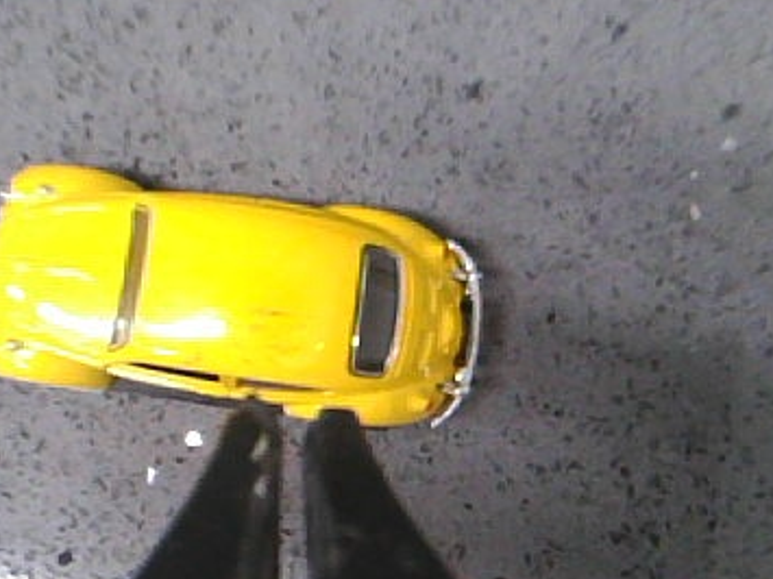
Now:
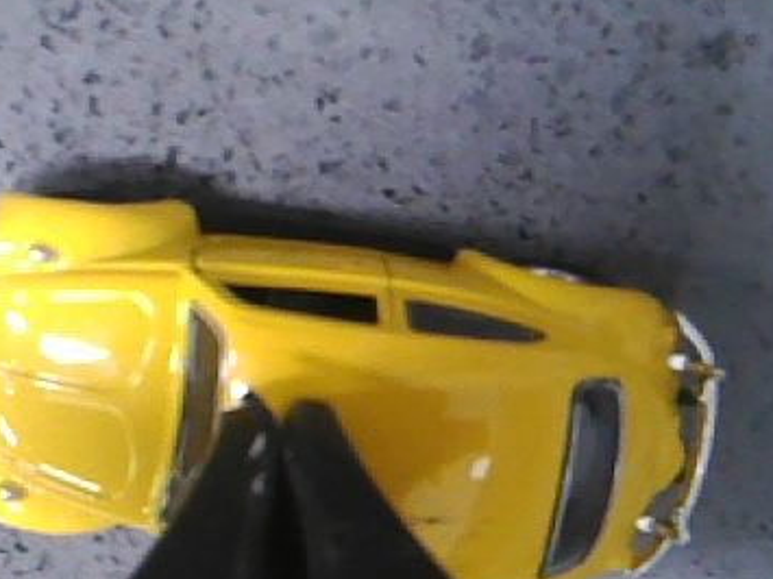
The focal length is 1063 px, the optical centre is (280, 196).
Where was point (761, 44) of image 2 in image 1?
[501, 86]
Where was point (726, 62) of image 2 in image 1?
[480, 97]
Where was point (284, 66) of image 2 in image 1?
[207, 106]
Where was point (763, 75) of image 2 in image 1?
[506, 104]
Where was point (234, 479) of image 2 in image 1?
on the gripper
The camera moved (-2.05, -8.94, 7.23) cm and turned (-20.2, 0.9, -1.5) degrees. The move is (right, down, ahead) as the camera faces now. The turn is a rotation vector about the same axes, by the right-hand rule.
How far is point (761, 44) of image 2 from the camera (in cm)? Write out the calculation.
Same point in image 1: (501, 86)
Lens distortion: small
Corrected for the turn = (501, 86) rotated by (20.2, -0.9, 1.5) degrees = (514, -317)
Disparity in y = -317 − 44 = -361 px
Pixels from centre = -317 − 196 = -513 px
Depth = (focal length × move down − pixels from centre × move ahead) ÷ disparity = (1063 × (-8.94) − (-513) × 7.23) ÷ (-361) = (-9503.22 − (-3708.99)) ÷ (-361) = -5794.23 ÷ (-361) = 16.1 cm
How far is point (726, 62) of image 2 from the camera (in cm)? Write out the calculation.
Same point in image 1: (480, 97)
Lens distortion: small
Corrected for the turn = (480, 97) rotated by (20.2, -0.9, 1.5) degrees = (490, -305)
Disparity in y = -305 − 62 = -367 px
Pixels from centre = -305 − 196 = -501 px
Depth = (focal length × move down − pixels from centre × move ahead) ÷ disparity = (1063 × (-8.94) − (-501) × 7.23) ÷ (-367) = (-9503.22 − (-3622.23)) ÷ (-367) = -5880.99 ÷ (-367) = 16.0 cm
